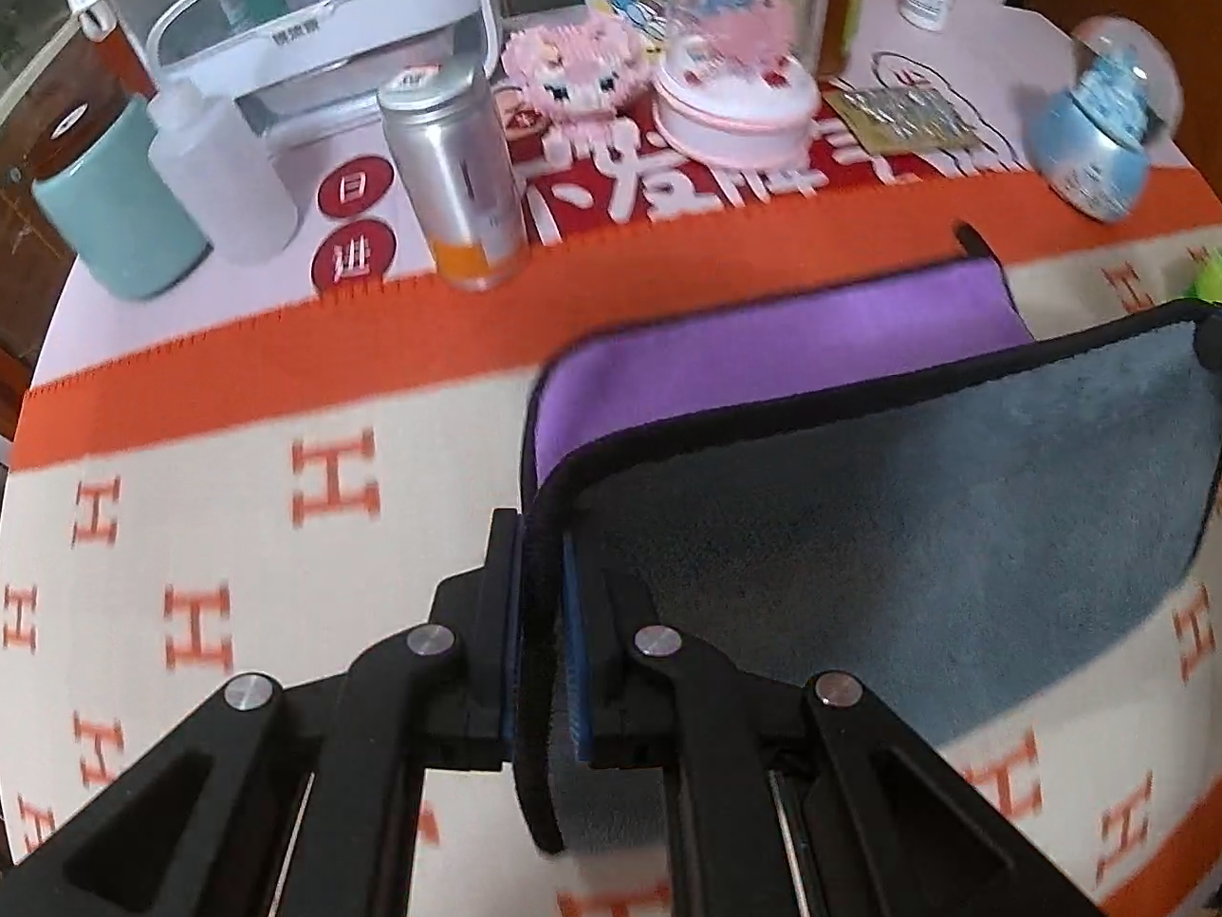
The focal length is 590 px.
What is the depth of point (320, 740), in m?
0.065
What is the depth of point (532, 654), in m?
0.108
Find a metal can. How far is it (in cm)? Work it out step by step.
Pixel: (458, 175)
Edge pixels: (405, 189), (509, 160)
Size in the image = sqrt((509 - 405)^2 + (189 - 160)^2) = 108 px
Physical size ≈ 4.9 cm
Distance from the camera = focal length * physical size / size in the image = 590 * 4.9 / 108 = 26.8 cm
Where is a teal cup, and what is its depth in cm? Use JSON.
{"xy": [117, 203], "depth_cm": 28.5}
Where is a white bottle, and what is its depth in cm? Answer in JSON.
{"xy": [221, 175], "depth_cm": 29.1}
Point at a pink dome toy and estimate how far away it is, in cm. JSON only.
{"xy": [733, 70], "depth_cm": 29.4}
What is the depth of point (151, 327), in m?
0.340
